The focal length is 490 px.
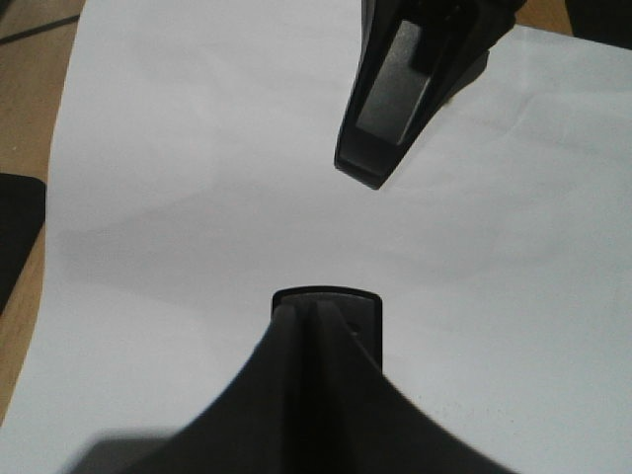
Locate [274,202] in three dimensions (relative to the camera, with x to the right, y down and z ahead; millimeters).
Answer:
(-15, -8, 257)

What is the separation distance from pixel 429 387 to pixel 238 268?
10.3 centimetres

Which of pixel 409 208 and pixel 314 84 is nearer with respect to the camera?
pixel 409 208

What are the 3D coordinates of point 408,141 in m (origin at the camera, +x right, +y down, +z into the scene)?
(0.045, -0.033, 0.209)

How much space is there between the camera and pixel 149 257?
245 millimetres

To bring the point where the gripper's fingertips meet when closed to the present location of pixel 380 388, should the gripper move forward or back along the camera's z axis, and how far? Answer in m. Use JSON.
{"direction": "back", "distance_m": 0.040}

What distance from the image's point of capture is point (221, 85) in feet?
0.998

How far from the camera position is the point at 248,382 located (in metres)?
0.082

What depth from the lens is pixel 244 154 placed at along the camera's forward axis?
0.274 m

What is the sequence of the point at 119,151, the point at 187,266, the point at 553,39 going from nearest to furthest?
the point at 187,266 < the point at 119,151 < the point at 553,39

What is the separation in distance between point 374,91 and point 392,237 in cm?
7.5

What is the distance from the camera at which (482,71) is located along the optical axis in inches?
11.56

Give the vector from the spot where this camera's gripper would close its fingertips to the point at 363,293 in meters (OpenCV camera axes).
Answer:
(0.023, -0.001, 0.068)

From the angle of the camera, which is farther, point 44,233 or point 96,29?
point 96,29

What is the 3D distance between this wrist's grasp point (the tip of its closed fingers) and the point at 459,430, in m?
0.120

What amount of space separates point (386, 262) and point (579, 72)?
17.3cm

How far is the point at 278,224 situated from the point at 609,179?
0.174 meters

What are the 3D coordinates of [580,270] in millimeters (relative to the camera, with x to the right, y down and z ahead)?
(131, 24, 234)

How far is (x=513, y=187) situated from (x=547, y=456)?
126 mm

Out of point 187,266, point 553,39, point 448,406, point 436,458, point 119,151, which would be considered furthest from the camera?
point 553,39

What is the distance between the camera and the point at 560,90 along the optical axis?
0.287 m

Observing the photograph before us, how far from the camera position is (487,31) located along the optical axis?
0.621 feet

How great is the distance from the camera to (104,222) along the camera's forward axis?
0.845 feet

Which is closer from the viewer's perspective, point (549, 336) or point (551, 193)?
point (549, 336)

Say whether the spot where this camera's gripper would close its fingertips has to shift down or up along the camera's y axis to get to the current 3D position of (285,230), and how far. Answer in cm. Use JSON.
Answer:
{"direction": "up", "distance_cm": 2.4}

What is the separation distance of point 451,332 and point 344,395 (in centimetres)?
15.8

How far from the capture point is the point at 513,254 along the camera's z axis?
238 millimetres
